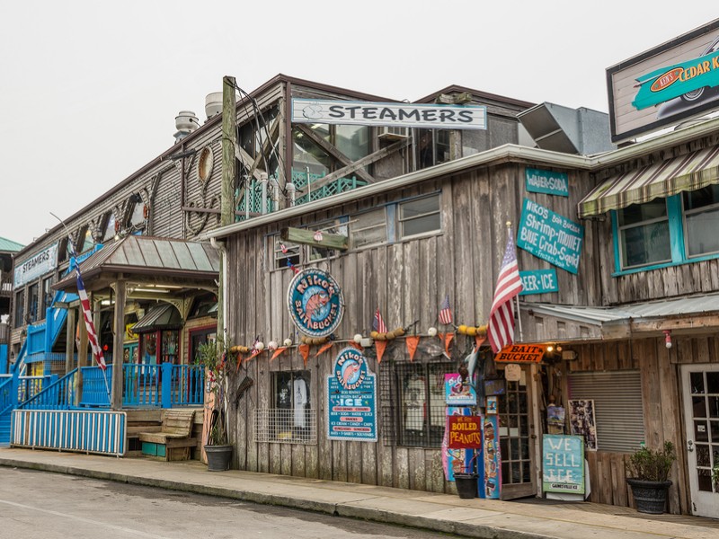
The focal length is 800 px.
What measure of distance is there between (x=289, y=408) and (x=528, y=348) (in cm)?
515

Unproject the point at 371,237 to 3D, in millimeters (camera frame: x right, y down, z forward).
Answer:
(214, -563, 14180)

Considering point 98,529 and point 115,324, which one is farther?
point 115,324

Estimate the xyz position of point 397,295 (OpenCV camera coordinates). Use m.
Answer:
(0.64, 0.43, 13.48)

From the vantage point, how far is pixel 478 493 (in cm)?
1204

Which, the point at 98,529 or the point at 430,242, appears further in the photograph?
the point at 430,242

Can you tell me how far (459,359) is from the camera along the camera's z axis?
1235 cm

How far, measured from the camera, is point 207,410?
16953mm

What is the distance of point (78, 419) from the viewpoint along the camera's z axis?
19.8m

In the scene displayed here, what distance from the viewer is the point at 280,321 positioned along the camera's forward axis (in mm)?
15688

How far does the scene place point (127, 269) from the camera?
18.6m

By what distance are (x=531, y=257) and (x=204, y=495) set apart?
6.59m

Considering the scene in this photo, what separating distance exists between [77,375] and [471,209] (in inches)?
494

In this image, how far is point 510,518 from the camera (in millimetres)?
10117

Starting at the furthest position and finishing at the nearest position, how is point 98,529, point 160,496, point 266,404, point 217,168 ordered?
1. point 217,168
2. point 266,404
3. point 160,496
4. point 98,529

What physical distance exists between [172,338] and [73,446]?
5.05 m

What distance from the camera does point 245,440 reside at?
53.1ft

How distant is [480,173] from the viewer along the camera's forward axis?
1247cm

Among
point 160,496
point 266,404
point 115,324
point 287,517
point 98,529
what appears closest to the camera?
point 98,529

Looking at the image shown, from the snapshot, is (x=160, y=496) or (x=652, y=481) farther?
(x=160, y=496)

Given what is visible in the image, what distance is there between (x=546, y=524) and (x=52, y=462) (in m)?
11.8

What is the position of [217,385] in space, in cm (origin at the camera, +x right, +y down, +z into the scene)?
(-295, 241, 1666)

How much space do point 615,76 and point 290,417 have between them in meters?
8.46
